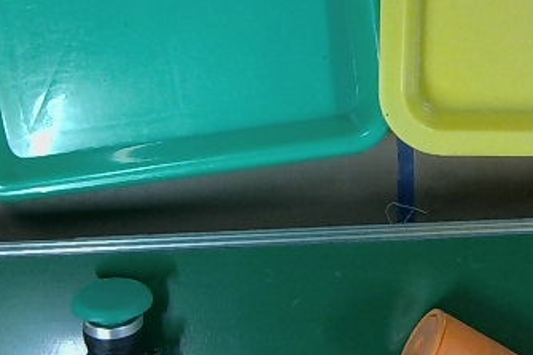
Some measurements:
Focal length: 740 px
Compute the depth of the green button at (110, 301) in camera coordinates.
It's roughly 0.372 meters from the lens.

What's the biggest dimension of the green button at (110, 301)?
About 0.038 meters, I think.

